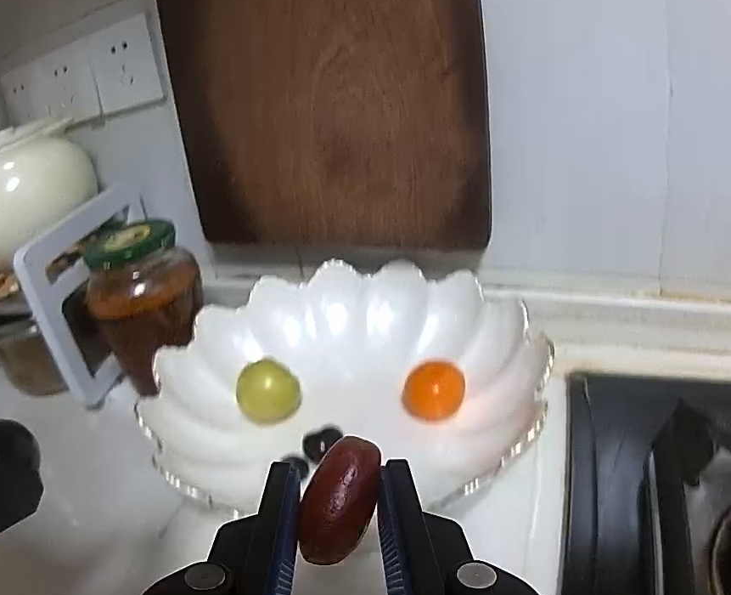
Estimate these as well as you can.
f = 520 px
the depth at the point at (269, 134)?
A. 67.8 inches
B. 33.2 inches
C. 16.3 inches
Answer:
C. 16.3 inches
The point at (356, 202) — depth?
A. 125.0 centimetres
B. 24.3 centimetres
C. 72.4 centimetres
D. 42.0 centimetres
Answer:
D. 42.0 centimetres
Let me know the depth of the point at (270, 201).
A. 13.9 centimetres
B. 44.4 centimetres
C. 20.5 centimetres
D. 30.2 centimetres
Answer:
B. 44.4 centimetres
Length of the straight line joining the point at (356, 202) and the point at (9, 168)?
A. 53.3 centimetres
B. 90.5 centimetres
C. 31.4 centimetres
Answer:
C. 31.4 centimetres
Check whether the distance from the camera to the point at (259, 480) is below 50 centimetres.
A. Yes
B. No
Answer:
A. Yes
